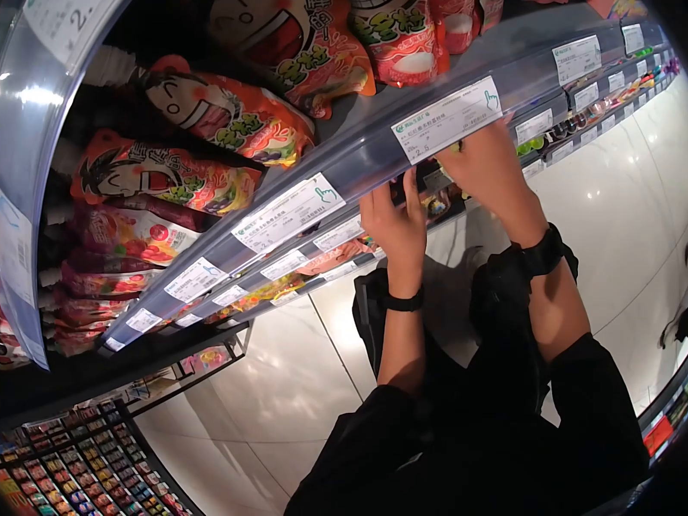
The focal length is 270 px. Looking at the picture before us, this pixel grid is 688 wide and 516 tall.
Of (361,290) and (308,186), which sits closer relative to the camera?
(308,186)

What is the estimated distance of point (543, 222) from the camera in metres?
0.22

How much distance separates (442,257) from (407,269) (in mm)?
510

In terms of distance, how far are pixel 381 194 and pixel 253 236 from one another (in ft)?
0.50

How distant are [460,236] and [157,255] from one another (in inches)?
30.88

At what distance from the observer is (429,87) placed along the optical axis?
16.0 centimetres

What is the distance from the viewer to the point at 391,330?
383mm

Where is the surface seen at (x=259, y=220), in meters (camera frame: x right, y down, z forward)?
(-0.073, -0.033, 0.219)

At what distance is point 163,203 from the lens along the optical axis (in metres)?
0.18

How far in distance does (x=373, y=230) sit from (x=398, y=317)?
0.446 feet

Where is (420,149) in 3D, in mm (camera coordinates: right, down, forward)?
(62, -85, 191)

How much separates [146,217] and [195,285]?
0.12 m

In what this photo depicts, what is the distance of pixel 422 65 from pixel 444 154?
10.6cm

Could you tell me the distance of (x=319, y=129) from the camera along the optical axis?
0.626ft

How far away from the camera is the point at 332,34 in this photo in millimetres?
104

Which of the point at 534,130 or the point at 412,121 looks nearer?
the point at 412,121

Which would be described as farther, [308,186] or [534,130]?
[534,130]

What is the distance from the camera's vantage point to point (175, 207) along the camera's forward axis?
0.637 feet

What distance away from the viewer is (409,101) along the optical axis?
0.17 m

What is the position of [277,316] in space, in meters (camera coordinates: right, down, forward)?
(-0.255, 0.227, 0.985)

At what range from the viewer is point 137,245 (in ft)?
0.61
